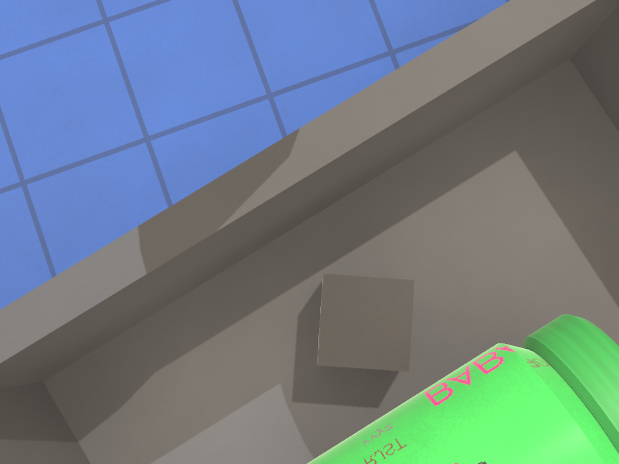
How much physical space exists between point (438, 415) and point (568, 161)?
0.095 metres

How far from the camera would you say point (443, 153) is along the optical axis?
0.278 m

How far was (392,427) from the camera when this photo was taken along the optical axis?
227 millimetres

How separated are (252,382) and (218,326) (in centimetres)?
1.9

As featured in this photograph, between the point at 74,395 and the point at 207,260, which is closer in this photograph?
the point at 207,260

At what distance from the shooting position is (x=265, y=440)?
269 mm

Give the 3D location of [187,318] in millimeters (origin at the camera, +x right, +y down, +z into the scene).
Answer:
(-35, 25, 273)

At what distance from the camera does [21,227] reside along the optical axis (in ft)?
0.915

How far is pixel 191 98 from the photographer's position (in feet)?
0.929

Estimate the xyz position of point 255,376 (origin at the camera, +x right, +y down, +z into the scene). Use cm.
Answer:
(-1.5, 4.1, 27.1)

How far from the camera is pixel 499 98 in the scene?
271 mm

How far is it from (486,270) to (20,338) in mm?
135

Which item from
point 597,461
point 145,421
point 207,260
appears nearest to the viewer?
point 597,461

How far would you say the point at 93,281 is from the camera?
20.2 cm

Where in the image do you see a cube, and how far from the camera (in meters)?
(366, 322), 0.248 meters

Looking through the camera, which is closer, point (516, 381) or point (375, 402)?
point (516, 381)

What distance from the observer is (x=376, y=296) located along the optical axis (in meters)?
0.249

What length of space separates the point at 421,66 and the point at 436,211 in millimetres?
76
